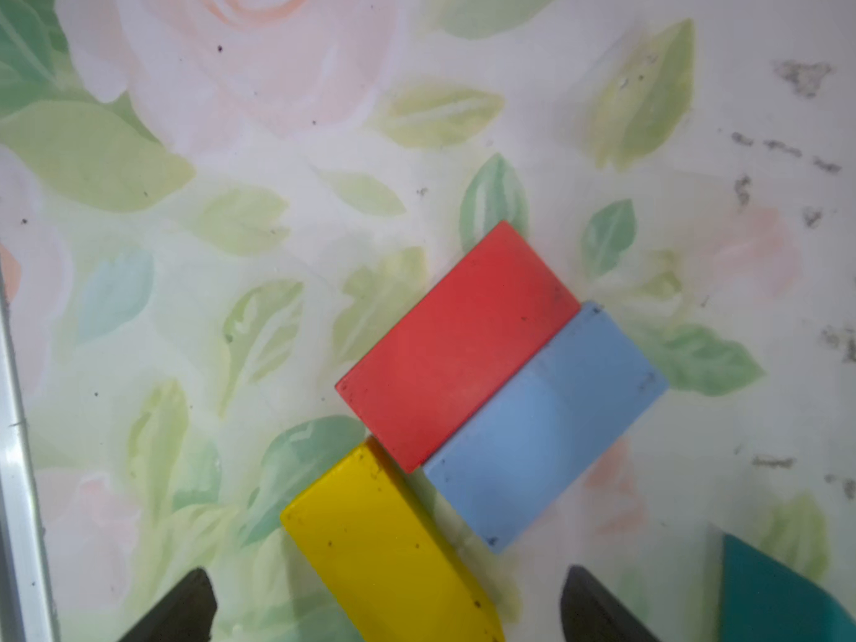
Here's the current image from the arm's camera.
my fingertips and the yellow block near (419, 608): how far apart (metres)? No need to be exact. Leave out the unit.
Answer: 0.02
